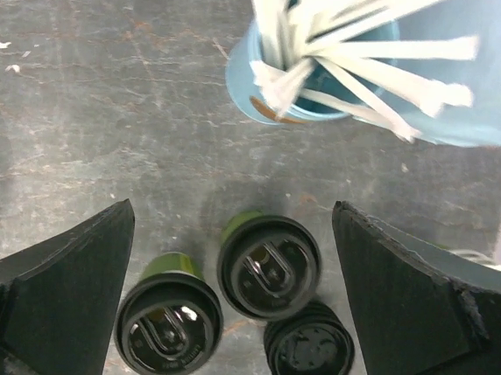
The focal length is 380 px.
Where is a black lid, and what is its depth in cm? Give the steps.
Location: (308, 346)
Edge pixels: (264, 337), (350, 337)
Apparent size = 350 - 264 = 86 px
True size ≈ 8.9 cm
Distance from the camera = focal length × true size / apparent size = 380 × 8.9 / 86 = 39.3 cm
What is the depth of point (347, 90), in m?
0.28
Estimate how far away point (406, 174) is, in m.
0.45
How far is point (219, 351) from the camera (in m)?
0.43
